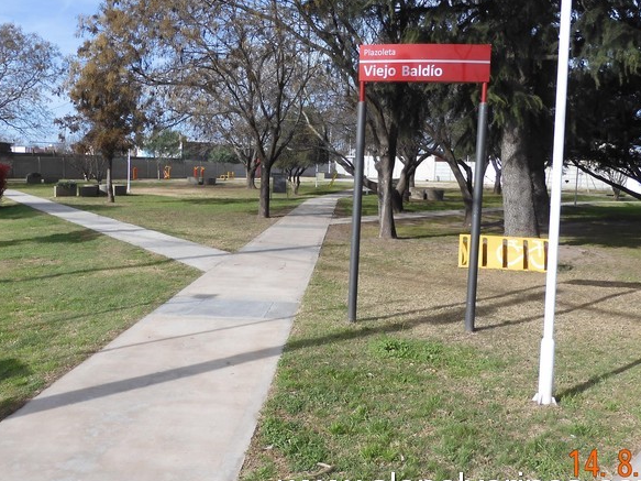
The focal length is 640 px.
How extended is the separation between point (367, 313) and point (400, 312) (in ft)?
1.49

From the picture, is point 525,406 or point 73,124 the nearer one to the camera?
point 525,406

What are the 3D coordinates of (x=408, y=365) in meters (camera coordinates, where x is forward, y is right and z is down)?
(5.78, 0.79, 1.12)

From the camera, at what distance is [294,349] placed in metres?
6.16

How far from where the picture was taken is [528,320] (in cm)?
785

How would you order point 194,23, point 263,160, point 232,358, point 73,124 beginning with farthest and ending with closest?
point 73,124 → point 263,160 → point 194,23 → point 232,358

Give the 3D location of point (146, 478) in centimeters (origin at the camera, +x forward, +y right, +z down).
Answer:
(361, -97, 132)

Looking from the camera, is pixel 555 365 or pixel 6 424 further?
pixel 555 365

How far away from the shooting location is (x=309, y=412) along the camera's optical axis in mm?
4636

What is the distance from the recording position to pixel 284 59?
19529 millimetres

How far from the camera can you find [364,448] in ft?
13.2

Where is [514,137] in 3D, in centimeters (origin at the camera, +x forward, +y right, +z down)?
(1430, 436, -233)

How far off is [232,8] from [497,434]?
1409cm

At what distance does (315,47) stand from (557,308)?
8891 millimetres

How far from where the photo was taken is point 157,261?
11853 mm

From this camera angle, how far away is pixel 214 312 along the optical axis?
7636 millimetres

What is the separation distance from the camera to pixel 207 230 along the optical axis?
18104 mm

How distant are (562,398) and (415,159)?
83.8 ft

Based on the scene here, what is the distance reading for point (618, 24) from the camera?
11.2 m

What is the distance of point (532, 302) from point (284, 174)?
154 feet

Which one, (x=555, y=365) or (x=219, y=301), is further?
(x=219, y=301)

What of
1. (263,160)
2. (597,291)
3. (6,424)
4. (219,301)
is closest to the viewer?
(6,424)

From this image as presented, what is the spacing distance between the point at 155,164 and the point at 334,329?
2901 inches
